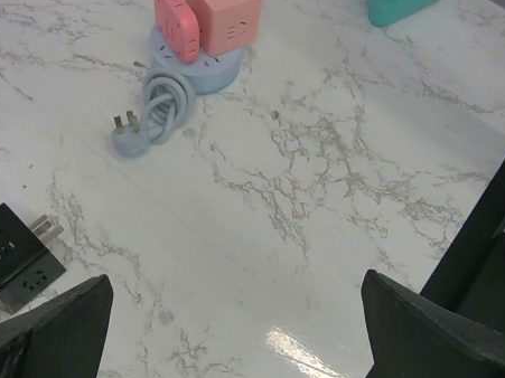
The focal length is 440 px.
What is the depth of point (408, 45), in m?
0.54
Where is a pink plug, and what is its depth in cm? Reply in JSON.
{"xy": [175, 17], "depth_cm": 41.2}
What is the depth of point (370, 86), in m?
0.51
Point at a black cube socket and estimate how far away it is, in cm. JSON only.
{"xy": [1, 256], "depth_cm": 33.5}
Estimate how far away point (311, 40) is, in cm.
52.9
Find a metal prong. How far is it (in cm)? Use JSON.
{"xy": [133, 120], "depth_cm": 42.1}
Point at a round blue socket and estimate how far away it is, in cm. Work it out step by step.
Pixel: (209, 75)
Opposite edges: (150, 53), (235, 75)
Size in pixels = sqrt((235 - 150)**2 + (75 - 53)**2) = 88 px
Actual size ~ 9.3 cm
Depth = focal length * actual size / size in pixels = 440 * 9.3 / 88 = 46.5 cm
